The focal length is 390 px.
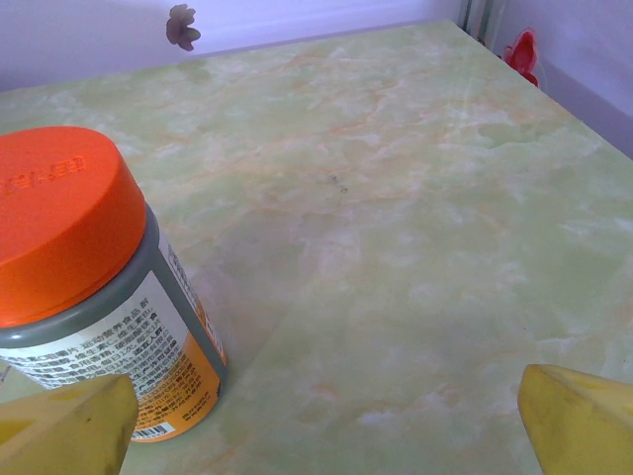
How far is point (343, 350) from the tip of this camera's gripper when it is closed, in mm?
79

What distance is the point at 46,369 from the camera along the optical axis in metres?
0.095

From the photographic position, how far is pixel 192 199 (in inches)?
9.51

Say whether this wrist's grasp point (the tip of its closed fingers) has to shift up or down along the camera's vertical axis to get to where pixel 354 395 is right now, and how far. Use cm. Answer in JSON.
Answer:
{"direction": "down", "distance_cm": 2.8}

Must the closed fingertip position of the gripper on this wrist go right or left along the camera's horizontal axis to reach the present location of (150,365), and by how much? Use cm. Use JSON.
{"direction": "left", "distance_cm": 5.1}

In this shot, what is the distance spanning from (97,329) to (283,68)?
1.048 feet

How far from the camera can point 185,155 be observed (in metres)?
0.273

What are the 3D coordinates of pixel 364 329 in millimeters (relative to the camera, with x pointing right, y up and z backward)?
(21, -41, -176)

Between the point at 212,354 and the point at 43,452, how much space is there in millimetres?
79

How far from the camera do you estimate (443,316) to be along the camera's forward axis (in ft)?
0.585

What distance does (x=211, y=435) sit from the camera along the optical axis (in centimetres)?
14.9

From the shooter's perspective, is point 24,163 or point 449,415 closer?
point 24,163

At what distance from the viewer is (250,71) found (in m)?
0.356

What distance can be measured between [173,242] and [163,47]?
270mm

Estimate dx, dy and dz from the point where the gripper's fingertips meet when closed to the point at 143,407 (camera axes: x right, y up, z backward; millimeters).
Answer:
(-58, -17, -29)

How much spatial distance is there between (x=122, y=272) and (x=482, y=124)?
0.266 m

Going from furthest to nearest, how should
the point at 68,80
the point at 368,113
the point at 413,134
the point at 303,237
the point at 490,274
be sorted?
the point at 68,80 → the point at 368,113 → the point at 413,134 → the point at 303,237 → the point at 490,274

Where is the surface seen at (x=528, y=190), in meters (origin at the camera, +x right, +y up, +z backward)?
(0.126, 0.029, -0.230)

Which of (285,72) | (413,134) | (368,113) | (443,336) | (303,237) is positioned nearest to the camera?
(443,336)

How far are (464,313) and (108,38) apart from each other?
0.405 m

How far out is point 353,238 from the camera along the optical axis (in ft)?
0.697

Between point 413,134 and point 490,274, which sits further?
point 413,134

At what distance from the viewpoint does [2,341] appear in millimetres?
83

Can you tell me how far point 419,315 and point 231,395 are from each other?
0.297ft

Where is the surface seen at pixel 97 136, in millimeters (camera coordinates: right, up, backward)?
(-57, 26, -98)

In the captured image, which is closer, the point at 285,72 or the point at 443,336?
the point at 443,336

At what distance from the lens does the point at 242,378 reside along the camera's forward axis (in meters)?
0.164
